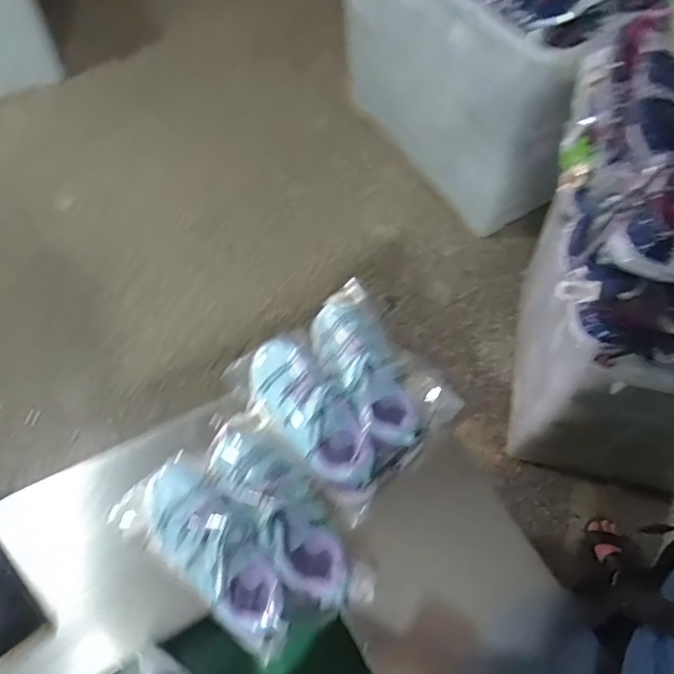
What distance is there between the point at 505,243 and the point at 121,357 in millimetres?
1273

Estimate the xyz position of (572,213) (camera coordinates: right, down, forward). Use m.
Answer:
(0.407, -0.206, 0.959)

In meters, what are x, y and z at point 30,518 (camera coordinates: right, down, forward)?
(-0.391, 0.235, 0.668)

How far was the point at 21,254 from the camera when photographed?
171.5 centimetres

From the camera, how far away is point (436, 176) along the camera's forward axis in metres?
1.77

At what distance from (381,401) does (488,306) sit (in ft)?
3.99

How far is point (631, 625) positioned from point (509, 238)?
148.0 cm

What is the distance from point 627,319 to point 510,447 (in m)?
0.73

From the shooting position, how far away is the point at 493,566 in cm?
72.0

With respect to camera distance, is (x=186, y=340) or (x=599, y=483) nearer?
(x=599, y=483)

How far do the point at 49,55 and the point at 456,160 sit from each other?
4.879 feet

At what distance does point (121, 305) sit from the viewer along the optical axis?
157.0cm

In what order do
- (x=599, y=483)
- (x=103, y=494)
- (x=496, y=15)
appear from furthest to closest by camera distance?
(x=599, y=483)
(x=496, y=15)
(x=103, y=494)

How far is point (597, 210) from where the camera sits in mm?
869

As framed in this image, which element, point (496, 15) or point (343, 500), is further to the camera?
point (496, 15)

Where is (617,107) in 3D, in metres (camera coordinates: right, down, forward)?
(0.467, -0.373, 0.942)

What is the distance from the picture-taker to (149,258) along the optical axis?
1588 mm

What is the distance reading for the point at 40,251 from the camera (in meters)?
1.70

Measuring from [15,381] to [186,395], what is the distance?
18.93 inches

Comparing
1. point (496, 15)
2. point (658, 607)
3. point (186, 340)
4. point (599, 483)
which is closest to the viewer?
point (658, 607)

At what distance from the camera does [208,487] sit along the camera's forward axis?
0.62 metres

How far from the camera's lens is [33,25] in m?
1.95

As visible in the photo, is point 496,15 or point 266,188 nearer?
point 496,15
